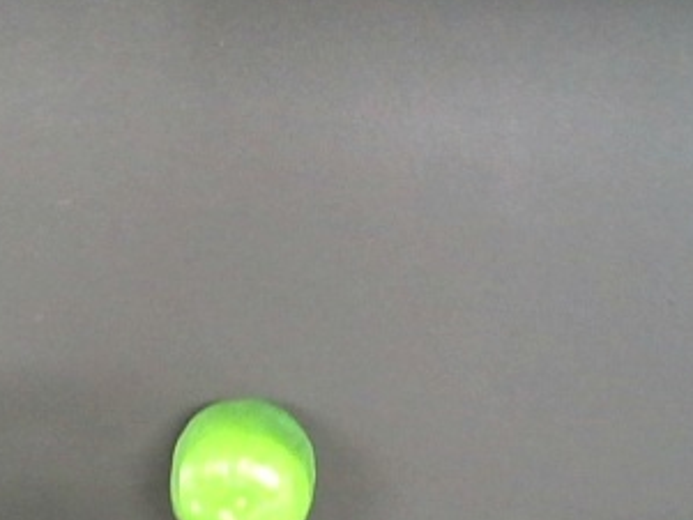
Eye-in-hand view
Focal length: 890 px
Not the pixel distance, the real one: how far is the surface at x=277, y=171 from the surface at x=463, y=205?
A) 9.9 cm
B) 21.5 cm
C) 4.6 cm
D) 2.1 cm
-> A
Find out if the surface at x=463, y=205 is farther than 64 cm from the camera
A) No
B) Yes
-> A
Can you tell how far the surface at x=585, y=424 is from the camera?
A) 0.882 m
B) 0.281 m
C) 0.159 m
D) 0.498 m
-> D
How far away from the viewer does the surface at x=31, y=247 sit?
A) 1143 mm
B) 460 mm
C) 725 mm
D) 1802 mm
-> B
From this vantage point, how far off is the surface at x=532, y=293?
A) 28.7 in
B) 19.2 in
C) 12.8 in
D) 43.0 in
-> B
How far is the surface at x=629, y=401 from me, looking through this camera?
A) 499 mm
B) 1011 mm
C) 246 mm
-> A
